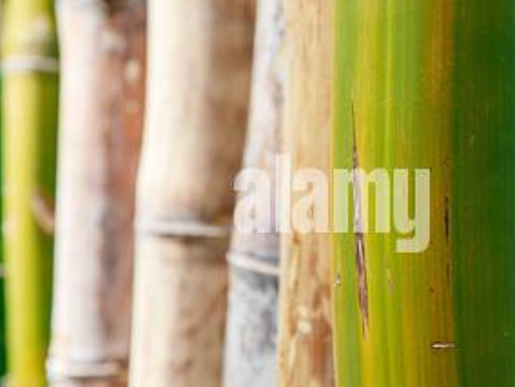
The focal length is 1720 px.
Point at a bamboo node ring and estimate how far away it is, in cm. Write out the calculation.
Pixel: (182, 229)
Endpoints: (136, 228), (231, 233)
Size in the image = √((231 - 136)² + (233 - 228)²) = 95 px
Real size ≈ 8.0 cm
Distance = focal length · real size / size in the image = 1720 · 8.0 / 95 = 144.8 cm
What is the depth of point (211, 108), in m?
1.44
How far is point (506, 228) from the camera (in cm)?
104.1
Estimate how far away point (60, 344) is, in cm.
163.7
